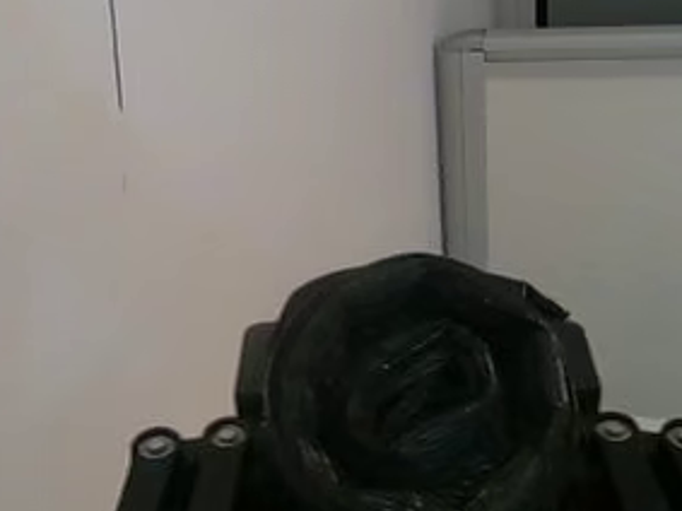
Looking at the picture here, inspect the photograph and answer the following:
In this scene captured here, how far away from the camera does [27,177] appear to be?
0.276 metres

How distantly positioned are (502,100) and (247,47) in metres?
0.401

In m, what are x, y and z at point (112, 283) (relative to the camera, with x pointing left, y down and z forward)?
(0.078, 0.009, 0.328)

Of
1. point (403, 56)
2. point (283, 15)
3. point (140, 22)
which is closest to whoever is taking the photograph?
point (140, 22)

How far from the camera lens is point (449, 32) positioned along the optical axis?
0.855 metres

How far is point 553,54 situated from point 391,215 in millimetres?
193

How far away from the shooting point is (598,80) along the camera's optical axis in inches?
29.77

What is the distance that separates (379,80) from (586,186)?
235 mm

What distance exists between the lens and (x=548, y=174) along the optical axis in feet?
2.592

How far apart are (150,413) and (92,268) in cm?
7.1

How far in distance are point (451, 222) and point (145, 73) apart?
1.694 ft

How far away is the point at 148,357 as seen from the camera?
0.357m

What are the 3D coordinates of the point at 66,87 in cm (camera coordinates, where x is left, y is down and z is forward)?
(8.2, -5.0, 29.0)

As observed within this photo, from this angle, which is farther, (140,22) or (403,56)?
(403,56)

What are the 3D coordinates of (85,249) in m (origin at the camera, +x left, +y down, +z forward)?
(0.082, -0.002, 0.310)

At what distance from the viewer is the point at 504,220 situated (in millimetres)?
812

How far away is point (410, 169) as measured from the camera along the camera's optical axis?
0.763 m

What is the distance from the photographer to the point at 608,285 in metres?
0.815

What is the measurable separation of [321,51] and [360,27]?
8.1 cm

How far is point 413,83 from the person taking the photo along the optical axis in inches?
29.72

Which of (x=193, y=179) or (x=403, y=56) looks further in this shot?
(x=403, y=56)

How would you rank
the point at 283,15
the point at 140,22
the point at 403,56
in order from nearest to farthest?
the point at 140,22 < the point at 283,15 < the point at 403,56

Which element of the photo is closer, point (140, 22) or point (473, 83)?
point (140, 22)
